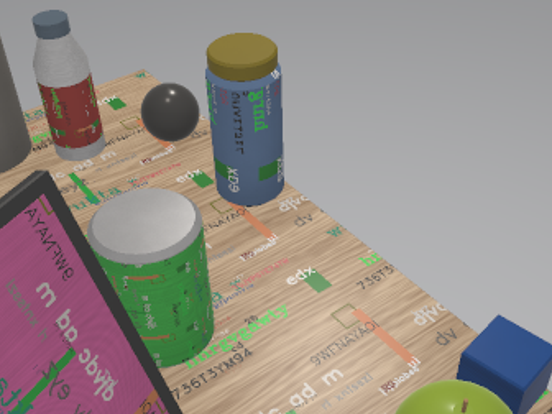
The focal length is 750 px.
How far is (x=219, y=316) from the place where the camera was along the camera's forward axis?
0.569m

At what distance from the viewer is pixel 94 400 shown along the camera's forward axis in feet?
1.291

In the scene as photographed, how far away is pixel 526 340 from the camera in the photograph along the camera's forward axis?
1.586ft

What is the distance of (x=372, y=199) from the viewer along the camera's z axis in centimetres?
203.9

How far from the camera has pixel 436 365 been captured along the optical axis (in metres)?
0.527

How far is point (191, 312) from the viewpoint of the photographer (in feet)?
1.663

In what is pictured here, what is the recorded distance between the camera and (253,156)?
2.062 feet

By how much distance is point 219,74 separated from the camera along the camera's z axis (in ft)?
1.931

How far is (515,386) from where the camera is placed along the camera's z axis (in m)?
0.458
